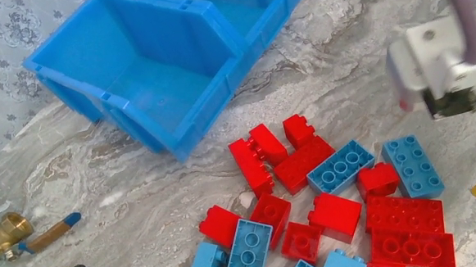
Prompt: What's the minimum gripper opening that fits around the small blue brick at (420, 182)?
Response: That'd be about 32mm.

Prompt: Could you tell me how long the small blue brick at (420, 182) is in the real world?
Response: Best guess, 65mm.

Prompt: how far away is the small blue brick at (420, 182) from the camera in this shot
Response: Close to 299mm.

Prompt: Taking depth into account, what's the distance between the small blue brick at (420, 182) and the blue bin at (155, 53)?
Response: roughly 406mm

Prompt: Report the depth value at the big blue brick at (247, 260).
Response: Looks like 292mm.

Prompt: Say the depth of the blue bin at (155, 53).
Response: Roughly 496mm from the viewpoint.

